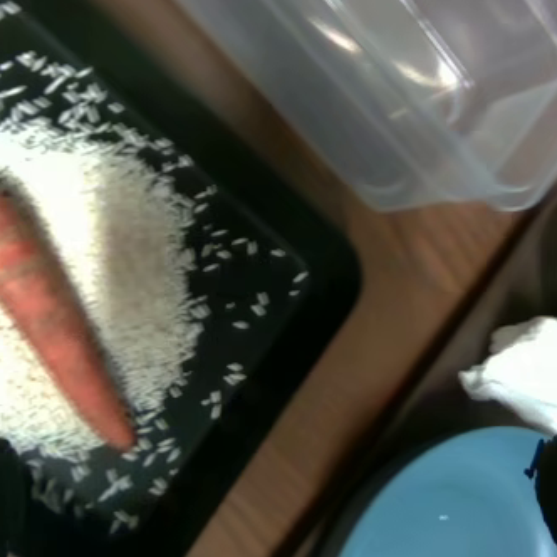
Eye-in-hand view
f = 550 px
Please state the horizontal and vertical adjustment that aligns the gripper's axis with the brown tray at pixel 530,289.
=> Right 16.5 cm, down 9.2 cm.
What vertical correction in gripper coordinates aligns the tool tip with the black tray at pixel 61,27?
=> Up 6.4 cm.
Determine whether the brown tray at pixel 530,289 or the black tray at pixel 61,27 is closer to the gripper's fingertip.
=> The black tray.
